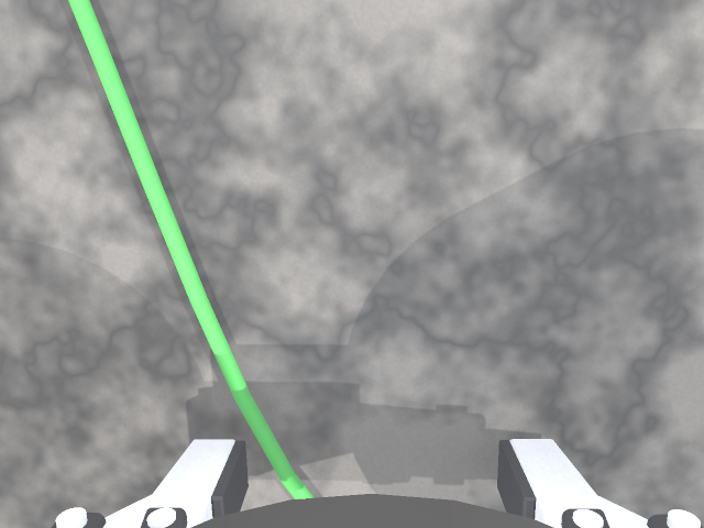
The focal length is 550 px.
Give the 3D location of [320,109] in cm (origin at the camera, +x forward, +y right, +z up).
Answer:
(10.5, -0.6, 2.9)

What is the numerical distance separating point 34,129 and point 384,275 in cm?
7.5

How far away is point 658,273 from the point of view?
11.0 cm

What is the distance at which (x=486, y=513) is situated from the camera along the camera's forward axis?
0.046 meters

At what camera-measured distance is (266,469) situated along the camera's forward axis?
0.124 m

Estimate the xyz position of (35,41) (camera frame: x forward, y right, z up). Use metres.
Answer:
(0.105, -0.060, 0.042)

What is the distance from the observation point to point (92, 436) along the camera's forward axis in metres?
0.124

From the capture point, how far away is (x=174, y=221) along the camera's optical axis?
0.109m

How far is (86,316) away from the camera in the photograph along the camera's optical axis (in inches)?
4.62

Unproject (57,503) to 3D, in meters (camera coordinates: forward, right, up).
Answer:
(0.129, -0.068, -0.056)

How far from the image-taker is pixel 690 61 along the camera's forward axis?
3.97 inches

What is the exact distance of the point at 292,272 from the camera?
0.372 ft

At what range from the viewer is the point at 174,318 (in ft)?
0.383
